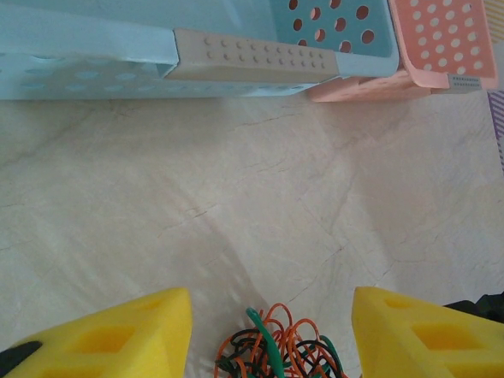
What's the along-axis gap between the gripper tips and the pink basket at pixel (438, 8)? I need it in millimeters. ~328 millimeters.
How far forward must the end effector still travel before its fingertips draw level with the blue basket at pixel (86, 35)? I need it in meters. ~0.020 meters.
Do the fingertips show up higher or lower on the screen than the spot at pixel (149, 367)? Higher.
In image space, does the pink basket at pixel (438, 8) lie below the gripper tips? No.
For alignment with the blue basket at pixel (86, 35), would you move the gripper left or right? Left.
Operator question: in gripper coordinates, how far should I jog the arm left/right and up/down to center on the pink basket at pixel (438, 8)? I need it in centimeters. Right 18.0 centimeters, up 8.0 centimeters.
